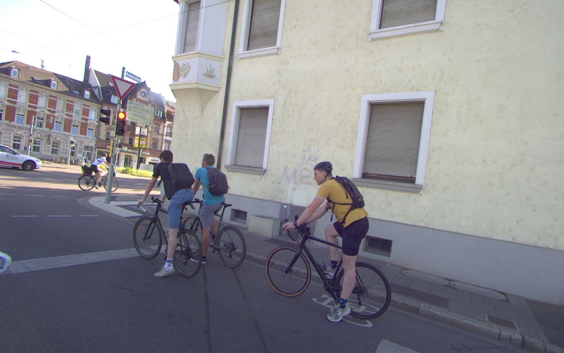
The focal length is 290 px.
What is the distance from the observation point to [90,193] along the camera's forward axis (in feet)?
41.5

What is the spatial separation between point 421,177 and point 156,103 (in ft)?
232

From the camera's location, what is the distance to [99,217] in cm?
785

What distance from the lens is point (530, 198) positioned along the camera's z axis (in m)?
5.17

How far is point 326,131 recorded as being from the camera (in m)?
7.25

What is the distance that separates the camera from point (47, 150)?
4821cm

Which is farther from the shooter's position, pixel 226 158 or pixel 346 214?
pixel 226 158

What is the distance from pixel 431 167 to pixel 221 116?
20.4 feet

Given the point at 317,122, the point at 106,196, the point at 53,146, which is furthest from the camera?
the point at 53,146

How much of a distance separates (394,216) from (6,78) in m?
58.6

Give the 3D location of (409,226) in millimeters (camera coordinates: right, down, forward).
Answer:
(2656, 848, 6128)

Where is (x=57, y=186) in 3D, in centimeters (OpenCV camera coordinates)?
(-1051, 8, 1348)

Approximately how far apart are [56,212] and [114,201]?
3.30 metres

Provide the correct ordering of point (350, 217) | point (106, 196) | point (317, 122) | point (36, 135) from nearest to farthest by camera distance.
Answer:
point (350, 217), point (317, 122), point (106, 196), point (36, 135)

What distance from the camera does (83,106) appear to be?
171 ft

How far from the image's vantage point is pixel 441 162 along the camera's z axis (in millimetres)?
5918

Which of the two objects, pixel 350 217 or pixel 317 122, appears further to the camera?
pixel 317 122

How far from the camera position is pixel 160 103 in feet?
224

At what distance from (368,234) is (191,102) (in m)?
8.15

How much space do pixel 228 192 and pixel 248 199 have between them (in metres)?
3.25

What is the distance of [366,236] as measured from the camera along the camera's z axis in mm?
3497

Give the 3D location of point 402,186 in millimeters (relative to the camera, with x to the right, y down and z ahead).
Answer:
(2537, 53, 6156)

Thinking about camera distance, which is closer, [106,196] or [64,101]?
[106,196]
